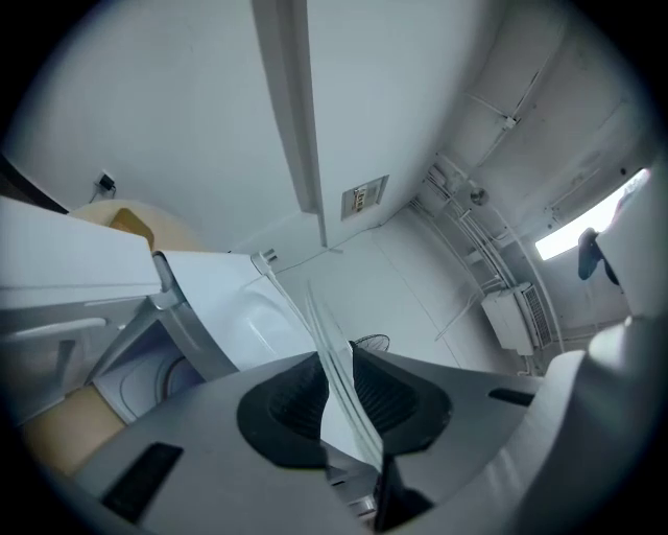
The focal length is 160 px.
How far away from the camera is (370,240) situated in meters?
2.13

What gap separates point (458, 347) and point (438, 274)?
1052mm

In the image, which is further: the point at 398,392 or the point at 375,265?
the point at 375,265

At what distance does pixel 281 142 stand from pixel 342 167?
46.6 centimetres

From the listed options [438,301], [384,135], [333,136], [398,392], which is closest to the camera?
[398,392]

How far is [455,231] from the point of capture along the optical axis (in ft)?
6.55

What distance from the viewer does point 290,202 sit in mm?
1241

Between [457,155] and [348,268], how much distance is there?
1.90m

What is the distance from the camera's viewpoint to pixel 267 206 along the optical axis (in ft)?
3.75

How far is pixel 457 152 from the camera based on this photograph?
4.097 feet

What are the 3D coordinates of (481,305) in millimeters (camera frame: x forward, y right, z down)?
(1716, 2026, 493)

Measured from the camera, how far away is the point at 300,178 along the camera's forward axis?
108.2 centimetres

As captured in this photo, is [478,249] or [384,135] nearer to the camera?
[384,135]

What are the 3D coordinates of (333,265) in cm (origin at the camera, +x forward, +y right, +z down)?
(199.1, -4.2, -5.6)

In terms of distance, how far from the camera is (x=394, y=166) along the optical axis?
1304 mm

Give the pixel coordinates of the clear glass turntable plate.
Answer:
(330, 344)

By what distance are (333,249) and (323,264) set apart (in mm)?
258

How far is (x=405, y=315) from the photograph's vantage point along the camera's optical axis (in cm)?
183.1
